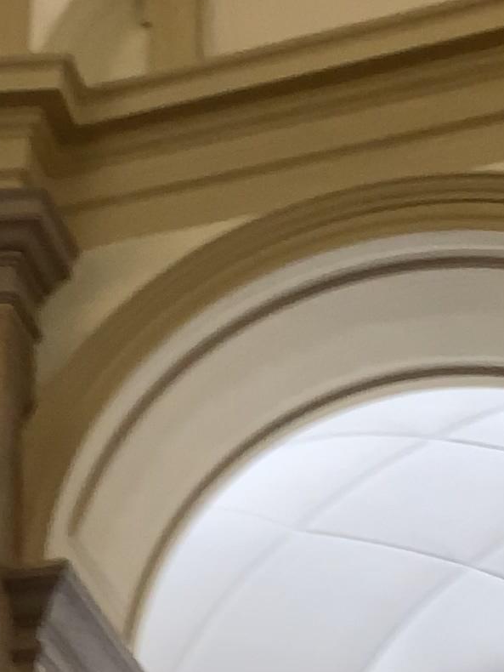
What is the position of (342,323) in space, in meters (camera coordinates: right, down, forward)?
(0.25, -0.03, 3.75)

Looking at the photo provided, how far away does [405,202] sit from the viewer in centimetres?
355

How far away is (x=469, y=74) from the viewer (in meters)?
3.75

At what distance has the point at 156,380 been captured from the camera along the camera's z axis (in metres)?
3.59

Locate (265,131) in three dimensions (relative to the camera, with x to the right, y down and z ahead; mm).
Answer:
(37, -569, 3809)

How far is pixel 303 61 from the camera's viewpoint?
3.84 meters

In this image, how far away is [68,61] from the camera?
13.5 ft

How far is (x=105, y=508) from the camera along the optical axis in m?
3.59

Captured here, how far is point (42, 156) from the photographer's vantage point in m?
3.90

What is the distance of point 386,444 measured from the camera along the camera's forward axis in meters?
4.72

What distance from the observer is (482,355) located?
3802mm
